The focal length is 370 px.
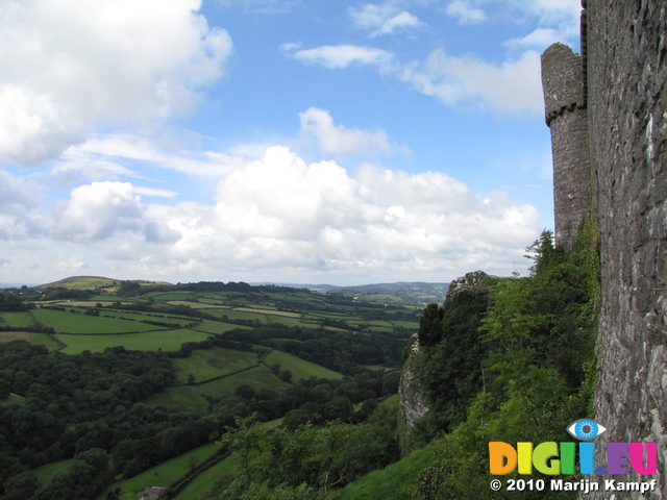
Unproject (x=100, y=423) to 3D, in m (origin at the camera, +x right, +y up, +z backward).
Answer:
(-37.20, -27.71, -58.41)

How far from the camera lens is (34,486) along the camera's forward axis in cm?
4509

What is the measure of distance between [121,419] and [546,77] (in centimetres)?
7408

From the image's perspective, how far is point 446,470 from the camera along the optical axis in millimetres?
11875

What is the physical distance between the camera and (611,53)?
539cm

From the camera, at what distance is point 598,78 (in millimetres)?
7074

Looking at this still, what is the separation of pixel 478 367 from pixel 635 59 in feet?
63.3

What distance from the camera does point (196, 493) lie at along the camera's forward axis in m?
40.0

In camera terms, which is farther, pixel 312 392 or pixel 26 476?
pixel 312 392

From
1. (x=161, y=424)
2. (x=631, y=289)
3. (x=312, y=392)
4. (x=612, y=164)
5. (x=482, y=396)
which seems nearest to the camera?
(x=631, y=289)

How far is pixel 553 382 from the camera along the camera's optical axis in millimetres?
9641

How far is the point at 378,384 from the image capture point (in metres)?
79.0

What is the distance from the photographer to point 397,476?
661 inches

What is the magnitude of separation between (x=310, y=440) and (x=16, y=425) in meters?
55.9

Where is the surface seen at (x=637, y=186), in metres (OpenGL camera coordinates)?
(3.33, 0.69, -4.00)

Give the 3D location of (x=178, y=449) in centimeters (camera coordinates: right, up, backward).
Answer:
(-2243, -2892, -5300)

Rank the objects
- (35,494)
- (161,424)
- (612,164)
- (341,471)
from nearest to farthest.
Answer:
(612,164), (341,471), (35,494), (161,424)

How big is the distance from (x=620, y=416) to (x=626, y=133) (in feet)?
11.2

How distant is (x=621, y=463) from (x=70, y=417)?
76806mm

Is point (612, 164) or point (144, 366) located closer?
point (612, 164)

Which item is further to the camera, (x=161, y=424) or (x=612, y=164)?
(x=161, y=424)

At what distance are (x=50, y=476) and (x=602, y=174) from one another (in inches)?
2635

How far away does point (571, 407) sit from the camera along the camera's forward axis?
8953 millimetres
